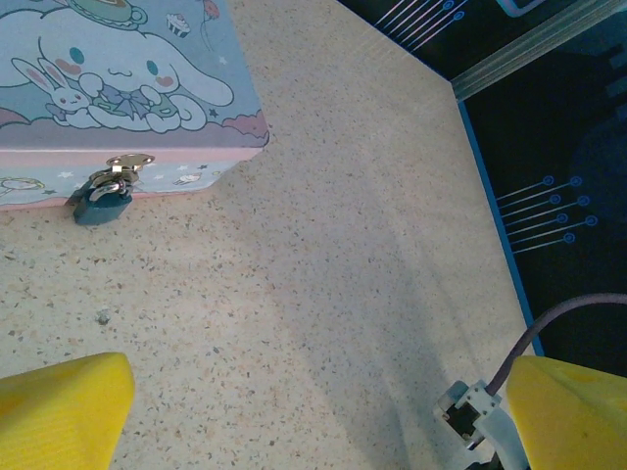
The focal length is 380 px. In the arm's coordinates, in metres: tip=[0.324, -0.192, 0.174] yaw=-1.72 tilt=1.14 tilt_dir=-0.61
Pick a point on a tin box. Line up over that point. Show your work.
Tin box: pixel (119, 69)
Going straight down, the gripper lands at: (104, 402)
Error right in the picture ~ -0.052 m (as if seen from straight overhead; perspective puts the point's pixel right of the landing spot)
Error up in the picture ~ 0.140 m
Picture right, in the arm's axes = (cos(yaw), sin(yaw)) = (cos(-1.72), sin(-1.72)) = (-0.149, -0.989)
Picture up, in the arm's axes = (-sin(yaw), cos(yaw)) = (0.989, -0.149)
Move = error right * picture right + error up * picture up = -0.052 * (-0.149, -0.989) + 0.140 * (0.989, -0.149) = (0.146, 0.031) m
Target = tip + move = (0.324, -0.192) + (0.146, 0.031) = (0.470, -0.161) m
Length of the move = sqrt(0.146**2 + 0.031**2) = 0.149 m
Lined up before moving (within 0.02 m)? 0.149 >= 0.02, so no
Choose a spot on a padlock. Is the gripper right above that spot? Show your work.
Padlock: pixel (101, 203)
Going straight down, the gripper lands at: (104, 402)
Error right in the picture ~ -0.034 m
Error up in the picture ~ 0.095 m
Picture right, in the arm's axes = (cos(yaw), sin(yaw)) = (cos(-1.72), sin(-1.72)) = (-0.149, -0.989)
Picture up, in the arm's axes = (-sin(yaw), cos(yaw)) = (0.989, -0.149)
Move = error right * picture right + error up * picture up = -0.034 * (-0.149, -0.989) + 0.095 * (0.989, -0.149) = (0.099, 0.019) m
Target = tip + move = (0.324, -0.192) + (0.099, 0.019) = (0.423, -0.173) m
Length of the move = sqrt(0.099**2 + 0.019**2) = 0.101 m
Lined up (within 0.02 m)? 0.101 >= 0.02, so no
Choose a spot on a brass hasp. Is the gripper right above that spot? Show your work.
Brass hasp: pixel (128, 164)
Going straight down, the gripper lands at: (104, 402)
Error right in the picture ~ -0.033 m (as if seen from straight overhead; perspective puts the point's pixel right of the landing spot)
Error up in the picture ~ 0.102 m
Picture right, in the arm's axes = (cos(yaw), sin(yaw)) = (cos(-1.72), sin(-1.72)) = (-0.149, -0.989)
Picture up, in the arm's axes = (-sin(yaw), cos(yaw)) = (0.989, -0.149)
Move = error right * picture right + error up * picture up = -0.033 * (-0.149, -0.989) + 0.102 * (0.989, -0.149) = (0.106, 0.017) m
Target = tip + move = (0.324, -0.192) + (0.106, 0.017) = (0.430, -0.175) m
Length of the move = sqrt(0.106**2 + 0.017**2) = 0.107 m
Lined up (within 0.02 m)? 0.107 >= 0.02, so no
